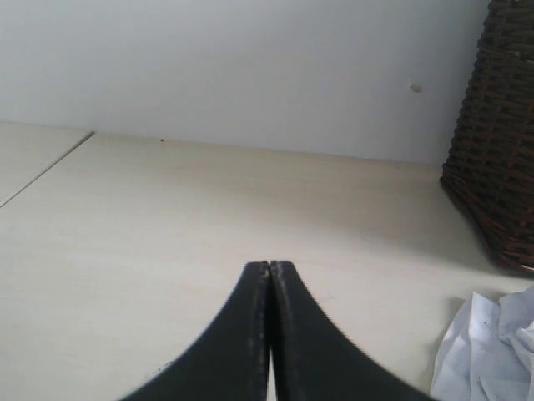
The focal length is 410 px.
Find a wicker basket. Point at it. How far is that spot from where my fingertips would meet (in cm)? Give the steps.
Where the fingertips would meet: at (271, 291), depth ≈ 12.0 cm
Wicker basket: at (488, 169), depth ≈ 49.0 cm
Forward = object depth - fingertip depth = 49.0 - 12.0 = 37.0 cm
Right of the fingertips ≈ 26.2 cm
Down from the fingertips ≈ -4.7 cm
Distance = √(forward² + right² + down²) = √(37.0² + 26.2² + (-4.7)²) = 45.6 cm
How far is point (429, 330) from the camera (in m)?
0.373
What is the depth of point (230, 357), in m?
0.070
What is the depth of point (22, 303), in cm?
37.7
